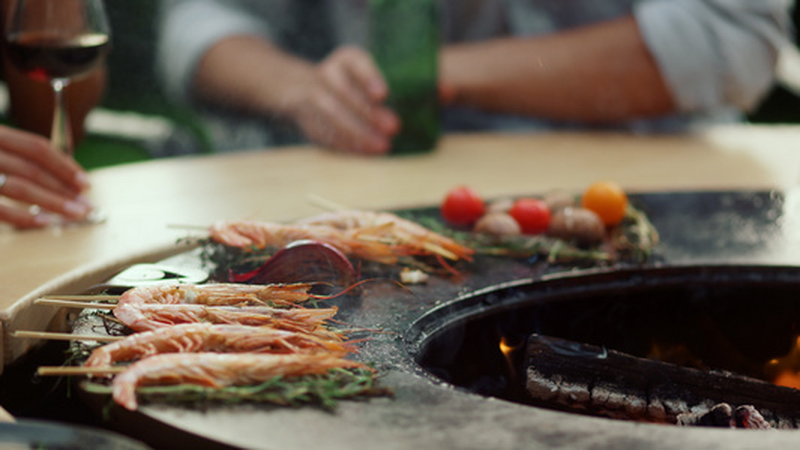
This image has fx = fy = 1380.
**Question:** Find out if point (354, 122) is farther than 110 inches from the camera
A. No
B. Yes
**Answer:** A

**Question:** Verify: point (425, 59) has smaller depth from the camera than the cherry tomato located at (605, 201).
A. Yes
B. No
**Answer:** B

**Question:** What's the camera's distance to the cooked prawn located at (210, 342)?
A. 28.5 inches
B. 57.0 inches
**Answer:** A

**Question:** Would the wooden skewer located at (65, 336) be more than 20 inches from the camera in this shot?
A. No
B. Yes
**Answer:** B

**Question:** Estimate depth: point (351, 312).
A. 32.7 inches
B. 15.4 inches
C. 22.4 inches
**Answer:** A

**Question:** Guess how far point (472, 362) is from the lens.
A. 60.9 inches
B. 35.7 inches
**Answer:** B

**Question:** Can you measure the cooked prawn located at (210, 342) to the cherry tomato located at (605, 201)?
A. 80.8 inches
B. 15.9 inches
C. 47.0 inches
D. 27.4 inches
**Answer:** B

